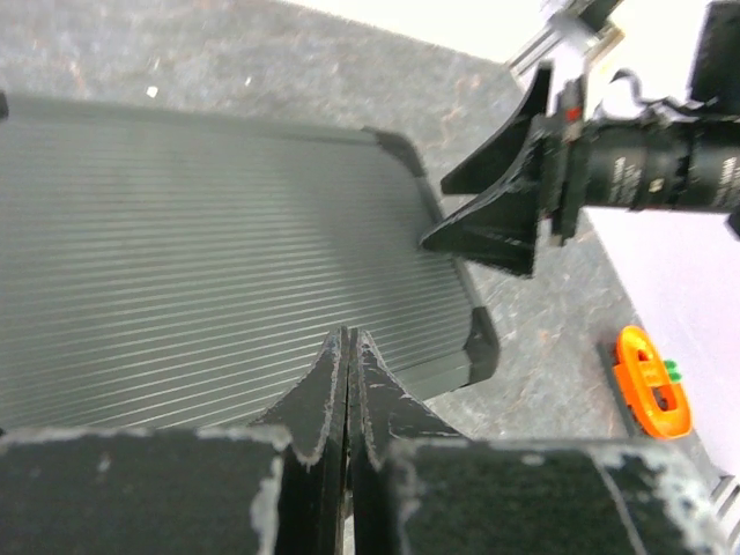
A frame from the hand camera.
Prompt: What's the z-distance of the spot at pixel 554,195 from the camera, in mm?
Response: Somewhere near 289 millimetres.

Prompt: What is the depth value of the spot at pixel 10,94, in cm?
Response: It's 23.0 centimetres away.

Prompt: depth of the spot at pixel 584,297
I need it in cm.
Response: Somewhere near 67.5 centimetres.

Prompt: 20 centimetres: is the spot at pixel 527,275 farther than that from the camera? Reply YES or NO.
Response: YES

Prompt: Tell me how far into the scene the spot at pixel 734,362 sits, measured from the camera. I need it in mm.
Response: The camera is 700 millimetres from the spot at pixel 734,362.

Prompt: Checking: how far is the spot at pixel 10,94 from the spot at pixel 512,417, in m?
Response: Roughly 0.466 metres.

